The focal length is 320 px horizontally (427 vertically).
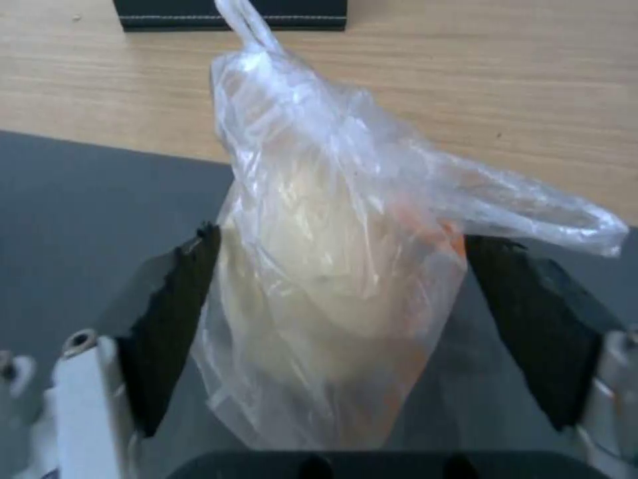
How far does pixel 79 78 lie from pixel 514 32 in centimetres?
33.7

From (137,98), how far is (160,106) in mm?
20

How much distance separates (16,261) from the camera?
0.153 m

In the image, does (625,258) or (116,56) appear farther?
(116,56)

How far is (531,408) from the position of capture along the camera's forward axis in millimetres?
118

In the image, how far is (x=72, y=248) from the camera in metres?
0.156

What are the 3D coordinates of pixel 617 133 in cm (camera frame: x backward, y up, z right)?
(-19.8, 4.9, 18.5)

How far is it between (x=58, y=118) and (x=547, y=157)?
0.304 metres

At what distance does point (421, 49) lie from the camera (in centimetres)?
25.0

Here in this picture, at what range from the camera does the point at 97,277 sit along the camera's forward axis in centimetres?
14.9

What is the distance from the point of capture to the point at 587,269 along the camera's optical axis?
5.79 inches

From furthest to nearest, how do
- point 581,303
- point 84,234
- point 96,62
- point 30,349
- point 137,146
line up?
point 96,62 → point 137,146 → point 84,234 → point 30,349 → point 581,303

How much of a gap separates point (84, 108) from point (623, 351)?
10.96 inches

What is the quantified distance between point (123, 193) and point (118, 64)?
11.6 centimetres

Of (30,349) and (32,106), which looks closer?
(30,349)

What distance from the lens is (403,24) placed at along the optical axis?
27.0 cm

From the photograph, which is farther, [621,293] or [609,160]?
[609,160]

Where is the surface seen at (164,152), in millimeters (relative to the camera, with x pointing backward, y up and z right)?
(-192, 39, -91)

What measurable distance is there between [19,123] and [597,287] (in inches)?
12.93

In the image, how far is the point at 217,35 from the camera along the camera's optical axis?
0.264 m

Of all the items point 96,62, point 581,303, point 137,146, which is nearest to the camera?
point 581,303

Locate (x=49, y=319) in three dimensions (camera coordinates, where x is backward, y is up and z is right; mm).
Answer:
(-138, -26, -115)

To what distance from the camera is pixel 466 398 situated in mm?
121
